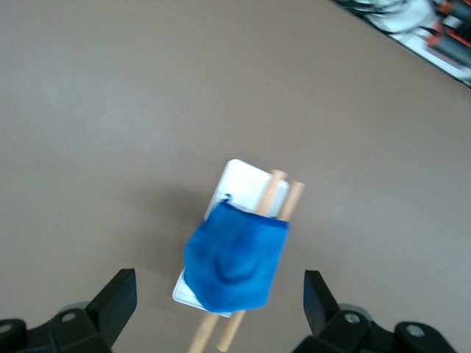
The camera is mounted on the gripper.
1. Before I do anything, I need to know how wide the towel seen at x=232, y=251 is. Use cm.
Close to 12.5 cm.
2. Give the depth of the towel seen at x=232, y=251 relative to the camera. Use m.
Around 0.337 m.
